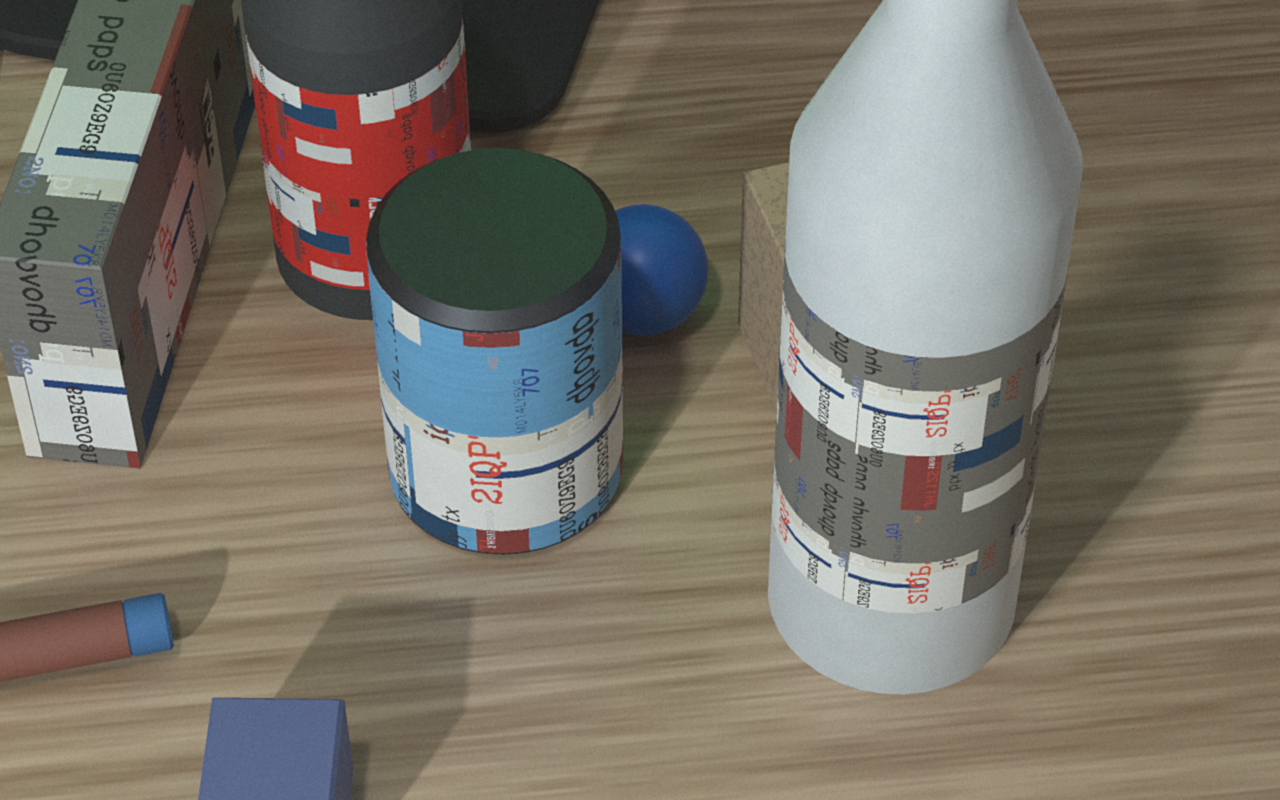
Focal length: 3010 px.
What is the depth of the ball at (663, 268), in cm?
97.9
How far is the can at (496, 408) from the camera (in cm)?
93.4
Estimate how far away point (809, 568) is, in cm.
87.0
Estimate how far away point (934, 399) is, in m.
0.796
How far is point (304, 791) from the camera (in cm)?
82.9
